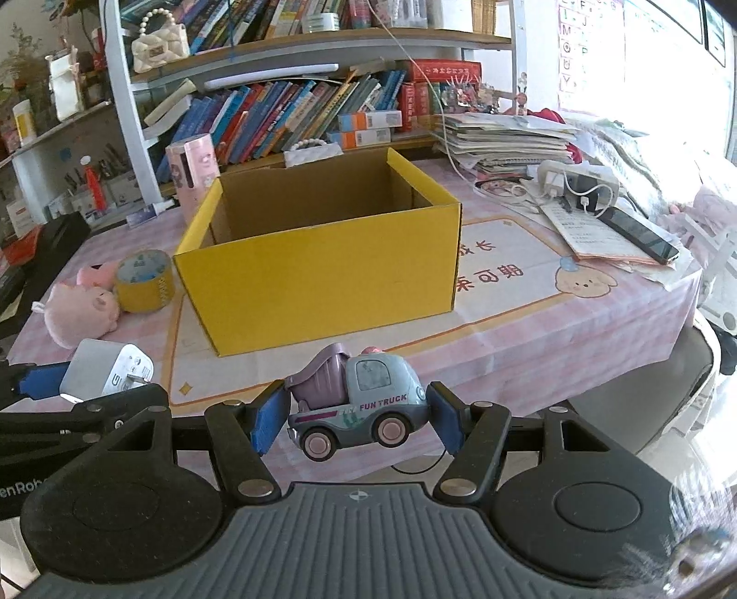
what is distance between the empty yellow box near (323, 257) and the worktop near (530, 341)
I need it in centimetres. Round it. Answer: approx 21 cm
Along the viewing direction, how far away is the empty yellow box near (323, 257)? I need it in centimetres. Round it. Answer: 27 cm or so.
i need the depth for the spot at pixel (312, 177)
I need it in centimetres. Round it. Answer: Estimated at 43 cm.
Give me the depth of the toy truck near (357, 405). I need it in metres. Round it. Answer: Around 0.12 m.
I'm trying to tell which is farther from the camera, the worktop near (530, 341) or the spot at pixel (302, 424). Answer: The worktop near (530, 341) is further.
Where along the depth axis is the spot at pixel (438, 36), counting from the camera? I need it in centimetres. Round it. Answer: It's about 60 cm away.
